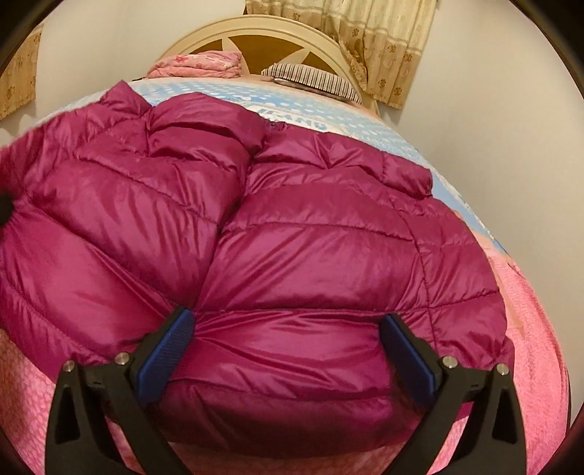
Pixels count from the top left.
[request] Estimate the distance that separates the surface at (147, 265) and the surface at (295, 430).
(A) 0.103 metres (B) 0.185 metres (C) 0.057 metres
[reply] (A)
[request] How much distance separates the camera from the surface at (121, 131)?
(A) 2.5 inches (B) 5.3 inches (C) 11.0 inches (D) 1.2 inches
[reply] (B)
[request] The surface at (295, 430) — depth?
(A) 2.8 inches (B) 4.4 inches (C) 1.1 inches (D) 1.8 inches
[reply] (A)
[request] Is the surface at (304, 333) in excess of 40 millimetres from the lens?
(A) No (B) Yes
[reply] (B)
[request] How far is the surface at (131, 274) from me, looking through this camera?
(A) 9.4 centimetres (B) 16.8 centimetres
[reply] (A)
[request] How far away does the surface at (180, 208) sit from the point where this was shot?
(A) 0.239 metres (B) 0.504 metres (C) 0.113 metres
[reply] (C)
